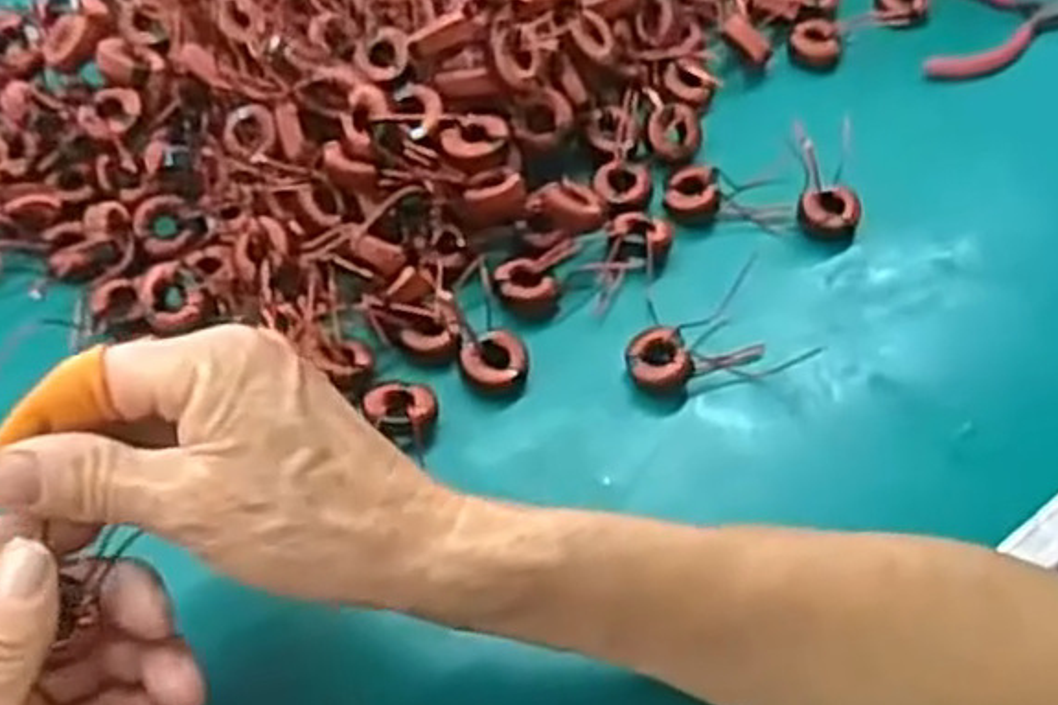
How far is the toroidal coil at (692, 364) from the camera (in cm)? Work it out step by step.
Edges: (638, 329), (808, 360)
Real size ≈ 7.1 cm
Size in the image = √((808 − 638)² + (360 − 329)²) = 173 px
Focal length ≈ 1220 px
Distance = focal length × real size / size in the image = 1220 × 7.1 / 173 = 50.1 cm
